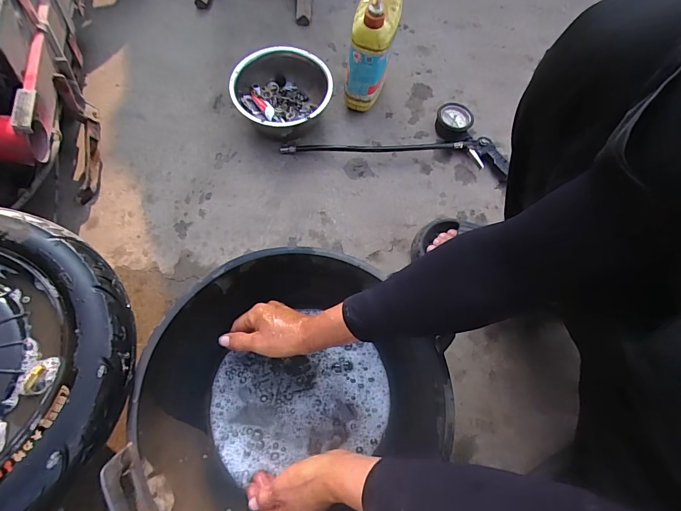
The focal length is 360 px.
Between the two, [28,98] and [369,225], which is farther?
[369,225]

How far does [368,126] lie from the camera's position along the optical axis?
741 millimetres

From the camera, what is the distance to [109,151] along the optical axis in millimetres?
676

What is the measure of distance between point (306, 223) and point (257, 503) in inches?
16.68

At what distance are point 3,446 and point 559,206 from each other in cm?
54.8

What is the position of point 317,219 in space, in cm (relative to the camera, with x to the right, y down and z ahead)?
(-4.2, -6.5, 66.3)

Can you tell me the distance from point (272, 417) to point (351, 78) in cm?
58.8

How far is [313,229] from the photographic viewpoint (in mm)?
657

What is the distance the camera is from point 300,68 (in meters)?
0.711

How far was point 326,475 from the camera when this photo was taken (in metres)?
0.406

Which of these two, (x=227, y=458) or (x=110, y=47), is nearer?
(x=227, y=458)

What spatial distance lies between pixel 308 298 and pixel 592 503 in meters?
0.404

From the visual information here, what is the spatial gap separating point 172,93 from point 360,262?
0.548m

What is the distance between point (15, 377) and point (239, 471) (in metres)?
0.289

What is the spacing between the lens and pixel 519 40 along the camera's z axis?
873 mm

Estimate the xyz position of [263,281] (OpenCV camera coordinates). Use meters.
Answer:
(-0.111, 0.038, 0.525)

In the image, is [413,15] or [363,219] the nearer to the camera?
[363,219]

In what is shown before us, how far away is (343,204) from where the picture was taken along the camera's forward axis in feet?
2.217

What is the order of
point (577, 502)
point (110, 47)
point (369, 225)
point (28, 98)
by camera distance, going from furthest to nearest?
point (110, 47) → point (369, 225) → point (28, 98) → point (577, 502)

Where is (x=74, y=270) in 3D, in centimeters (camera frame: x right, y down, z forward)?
(-30.2, 1.8, 41.3)

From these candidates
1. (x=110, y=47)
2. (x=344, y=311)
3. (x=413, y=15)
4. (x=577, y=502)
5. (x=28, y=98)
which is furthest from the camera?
(x=413, y=15)

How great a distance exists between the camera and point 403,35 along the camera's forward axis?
0.849 meters

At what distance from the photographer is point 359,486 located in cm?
38.0
